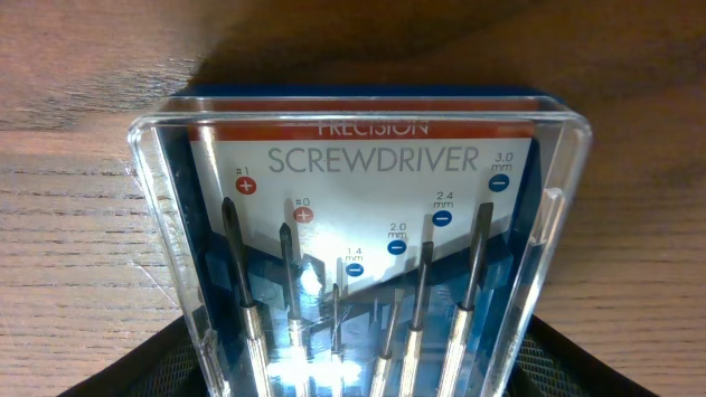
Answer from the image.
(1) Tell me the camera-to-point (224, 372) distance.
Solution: About 8.8 cm
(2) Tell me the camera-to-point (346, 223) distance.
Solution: About 7.5 cm
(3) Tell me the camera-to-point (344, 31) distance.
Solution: About 6.2 cm
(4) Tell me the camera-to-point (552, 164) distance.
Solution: About 6.7 cm
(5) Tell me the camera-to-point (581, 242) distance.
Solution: About 8.5 cm
